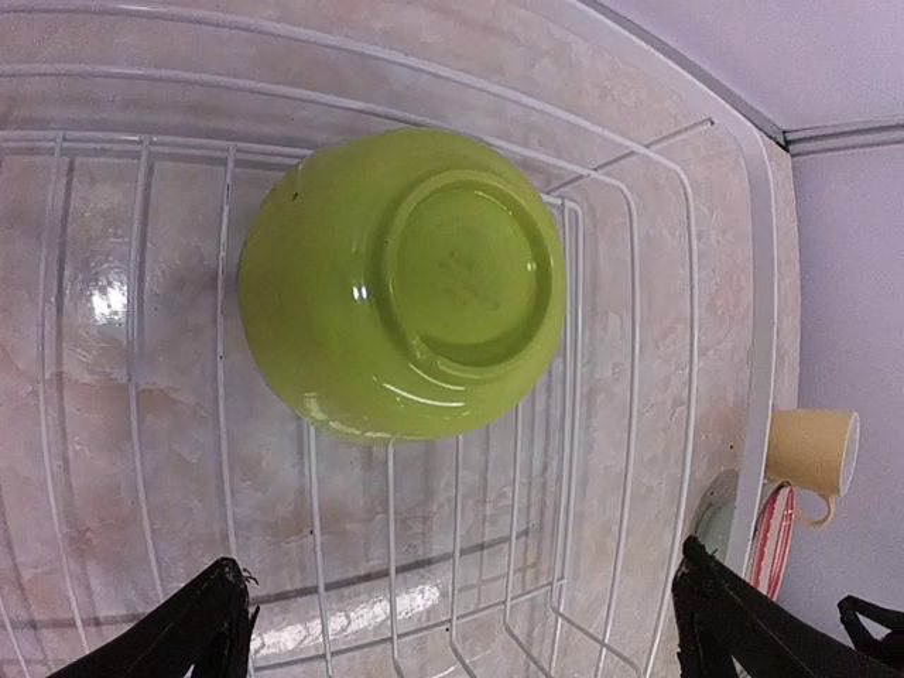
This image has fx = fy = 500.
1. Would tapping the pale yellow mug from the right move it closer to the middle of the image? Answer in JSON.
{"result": "yes"}
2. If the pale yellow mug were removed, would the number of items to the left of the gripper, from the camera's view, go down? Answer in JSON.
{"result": "no"}
